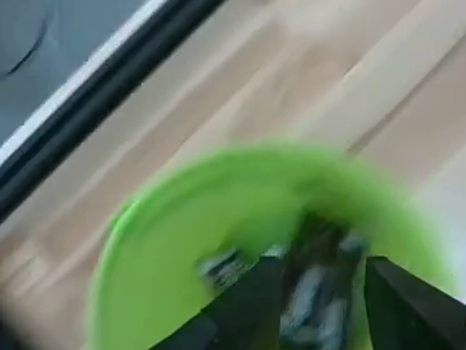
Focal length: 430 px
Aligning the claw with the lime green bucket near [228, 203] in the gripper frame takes 4.0 centimetres left and 2.5 centimetres down.
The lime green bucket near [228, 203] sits 12.6 centimetres from the gripper's fingertips.
